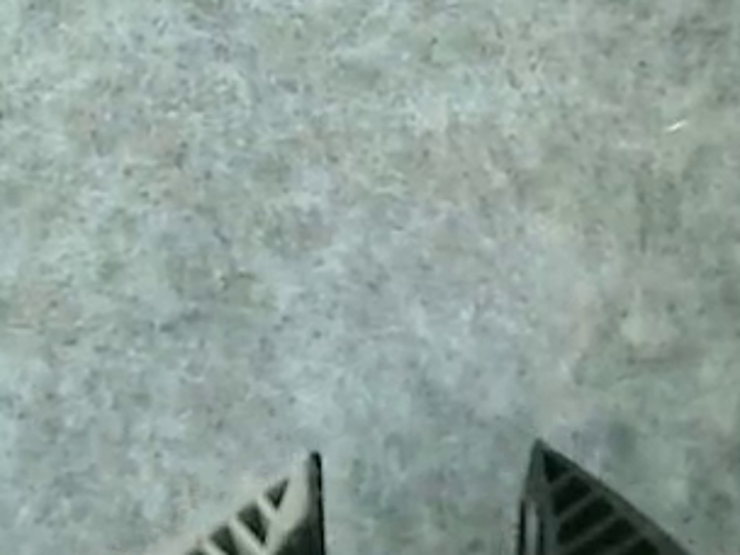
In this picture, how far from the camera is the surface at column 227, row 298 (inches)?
6.2 inches.
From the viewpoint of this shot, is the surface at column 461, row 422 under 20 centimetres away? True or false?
True.
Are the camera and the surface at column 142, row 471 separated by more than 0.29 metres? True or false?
False.
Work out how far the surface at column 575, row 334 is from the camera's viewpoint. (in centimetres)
15.1 centimetres.
